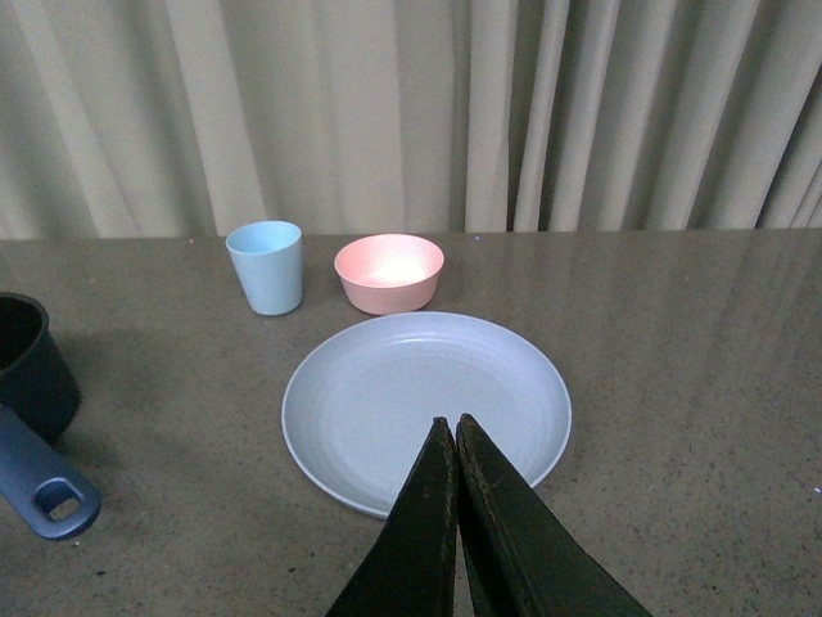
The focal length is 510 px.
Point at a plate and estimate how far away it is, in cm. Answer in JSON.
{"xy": [364, 399], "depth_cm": 42.7}
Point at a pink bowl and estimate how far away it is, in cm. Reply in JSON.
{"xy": [389, 270], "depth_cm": 60.2}
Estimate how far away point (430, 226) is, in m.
0.728
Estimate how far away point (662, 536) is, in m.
0.329
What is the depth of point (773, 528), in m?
0.333
